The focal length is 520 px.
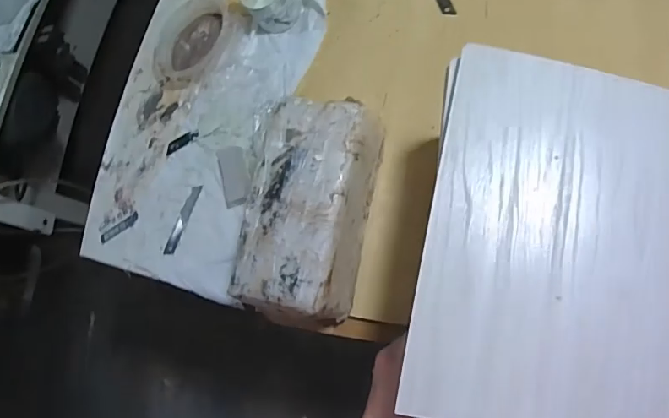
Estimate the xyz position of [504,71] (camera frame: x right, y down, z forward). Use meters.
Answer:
(0.127, -0.106, 0.373)

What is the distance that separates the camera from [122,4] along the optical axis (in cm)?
178.5

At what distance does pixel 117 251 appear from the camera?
2.329ft

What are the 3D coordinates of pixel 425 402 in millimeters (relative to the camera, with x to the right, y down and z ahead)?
(58, 133, 336)

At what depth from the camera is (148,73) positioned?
2.531 ft

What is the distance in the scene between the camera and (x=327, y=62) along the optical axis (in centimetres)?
65.7

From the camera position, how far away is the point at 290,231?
0.48 metres

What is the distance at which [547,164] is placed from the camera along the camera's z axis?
355mm

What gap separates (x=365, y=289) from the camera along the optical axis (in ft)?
1.81

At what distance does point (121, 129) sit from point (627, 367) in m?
0.74

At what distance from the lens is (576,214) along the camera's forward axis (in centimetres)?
34.4

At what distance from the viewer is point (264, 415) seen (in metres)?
1.49

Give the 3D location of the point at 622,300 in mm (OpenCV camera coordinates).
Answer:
(203, 68, 327)
